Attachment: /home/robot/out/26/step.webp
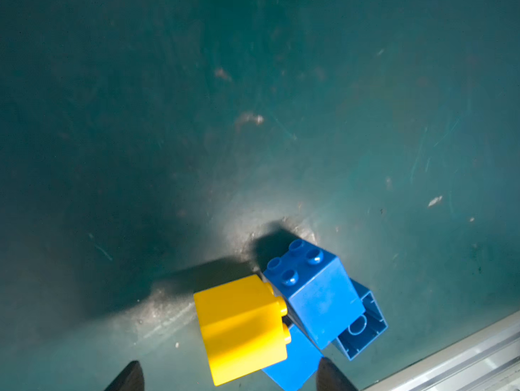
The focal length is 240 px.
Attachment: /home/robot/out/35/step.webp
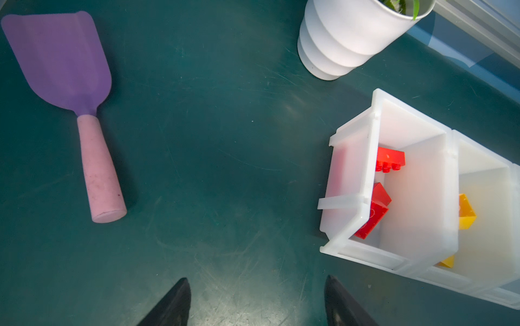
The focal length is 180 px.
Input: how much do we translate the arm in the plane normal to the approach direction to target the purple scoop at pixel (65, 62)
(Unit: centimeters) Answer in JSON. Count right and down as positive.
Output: {"right_cm": -19, "down_cm": -10}
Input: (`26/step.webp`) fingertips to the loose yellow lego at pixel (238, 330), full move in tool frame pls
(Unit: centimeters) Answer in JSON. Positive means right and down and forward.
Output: {"right_cm": 1, "down_cm": 0, "forward_cm": 2}
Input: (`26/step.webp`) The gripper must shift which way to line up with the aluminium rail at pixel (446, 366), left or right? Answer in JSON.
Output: {"result": "right"}
